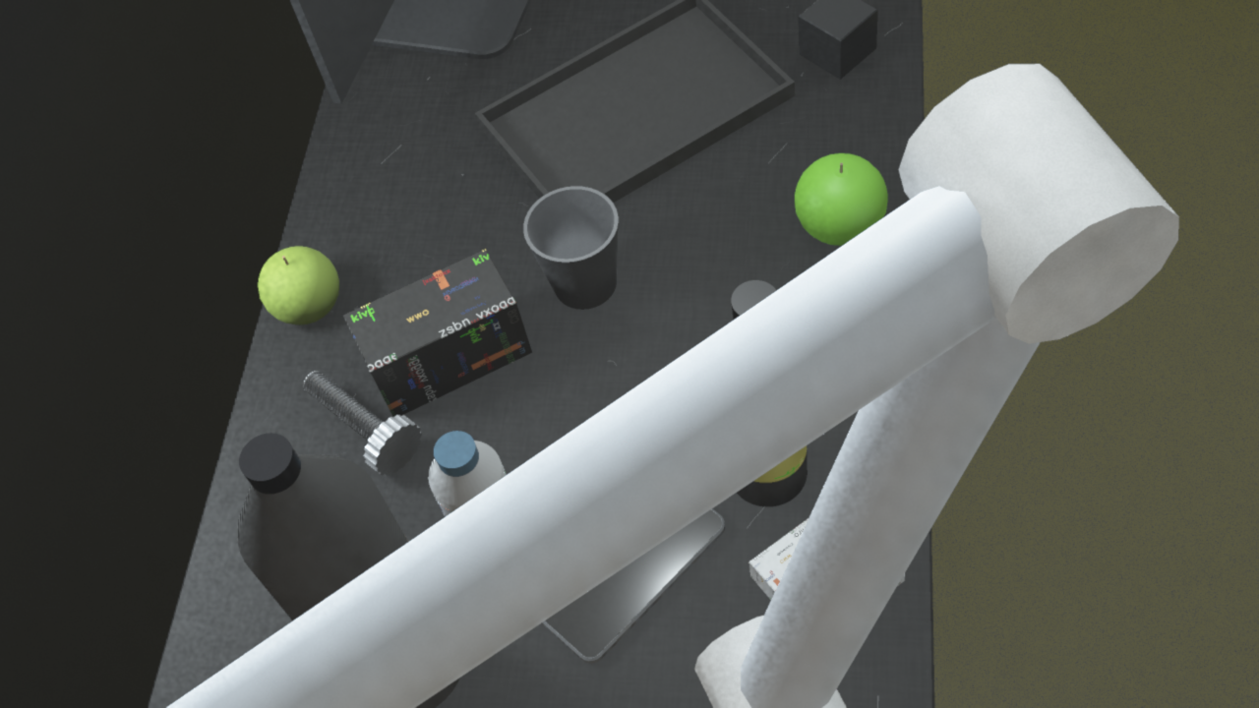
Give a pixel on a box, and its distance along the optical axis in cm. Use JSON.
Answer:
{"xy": [440, 332], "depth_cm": 110.2}

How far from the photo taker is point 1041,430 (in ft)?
6.673

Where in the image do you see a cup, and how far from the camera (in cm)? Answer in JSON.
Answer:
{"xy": [572, 236], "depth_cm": 119.3}

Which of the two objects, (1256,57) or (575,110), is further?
(1256,57)

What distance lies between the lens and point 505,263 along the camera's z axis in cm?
122.6

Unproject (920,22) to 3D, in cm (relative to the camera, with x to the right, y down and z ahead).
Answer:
(27.1, -31.0, 132.3)

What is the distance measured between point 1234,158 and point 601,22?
132.7 centimetres

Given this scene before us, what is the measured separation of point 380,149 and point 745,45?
352 millimetres

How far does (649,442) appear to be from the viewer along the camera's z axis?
0.480m

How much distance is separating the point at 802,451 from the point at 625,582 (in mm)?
162

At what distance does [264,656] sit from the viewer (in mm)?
505

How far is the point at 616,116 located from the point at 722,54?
0.120m

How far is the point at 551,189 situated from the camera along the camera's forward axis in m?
1.261

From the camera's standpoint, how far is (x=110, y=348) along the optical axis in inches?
53.96

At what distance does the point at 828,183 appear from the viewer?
114.4 cm

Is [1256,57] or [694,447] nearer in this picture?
[694,447]

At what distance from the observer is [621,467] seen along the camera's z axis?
1.579 feet

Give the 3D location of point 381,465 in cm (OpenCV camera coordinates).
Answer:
(-19.3, 8.7, 110.0)

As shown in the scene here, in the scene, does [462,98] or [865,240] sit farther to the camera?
[462,98]
